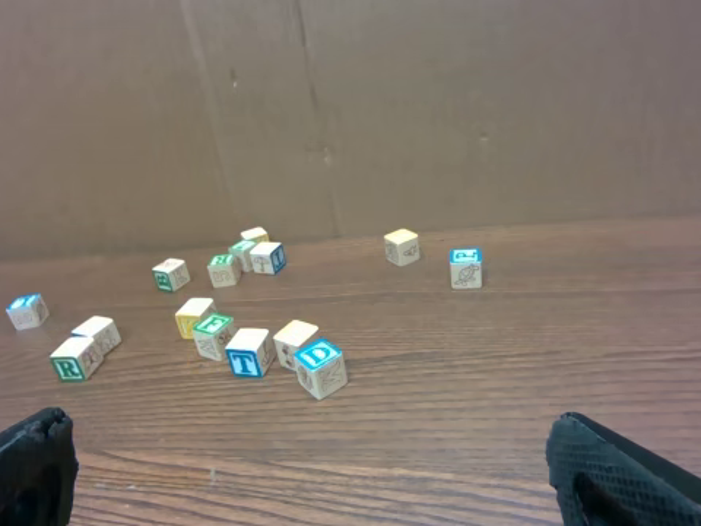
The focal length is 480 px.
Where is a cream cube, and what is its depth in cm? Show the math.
Pixel: (300, 330)
Edges: (279, 360), (302, 321)
Span in the image = √((302 − 279)² + (360 − 321)²) = 45 px
True span ≈ 3.9 cm
Distance = focal length × true span ÷ span in the image = 480 × 3.9 ÷ 45 = 41.6 cm
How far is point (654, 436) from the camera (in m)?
0.290
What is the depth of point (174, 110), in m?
0.635
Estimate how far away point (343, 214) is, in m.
0.646
